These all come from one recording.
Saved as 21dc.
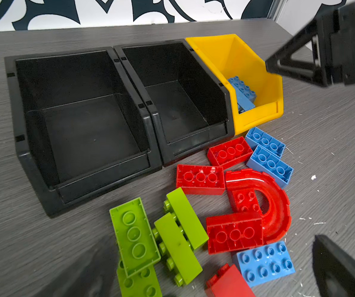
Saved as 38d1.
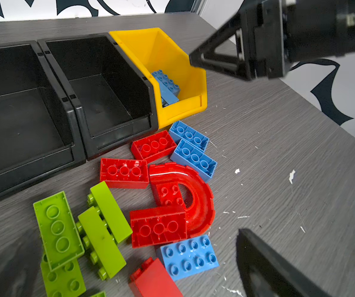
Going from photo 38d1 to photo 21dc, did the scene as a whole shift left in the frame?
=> no
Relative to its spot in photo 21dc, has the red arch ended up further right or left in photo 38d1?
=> left
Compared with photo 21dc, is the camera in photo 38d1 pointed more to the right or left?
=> right
